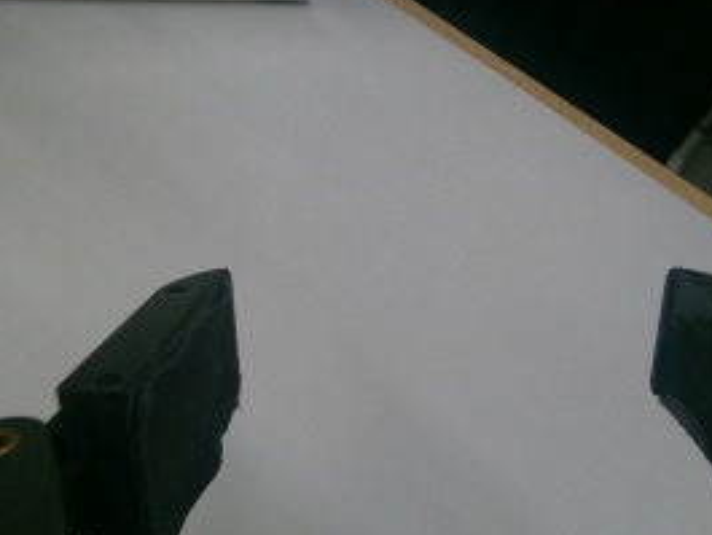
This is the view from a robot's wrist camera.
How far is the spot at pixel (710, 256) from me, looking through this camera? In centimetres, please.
35.2 cm
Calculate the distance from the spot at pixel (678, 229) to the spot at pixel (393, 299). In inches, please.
9.3 in
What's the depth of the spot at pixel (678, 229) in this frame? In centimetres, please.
36.6 cm
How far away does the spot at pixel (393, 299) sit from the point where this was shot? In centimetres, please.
23.7 cm
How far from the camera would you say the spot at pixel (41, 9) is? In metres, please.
0.320 m
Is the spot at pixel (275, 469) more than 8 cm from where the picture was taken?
yes
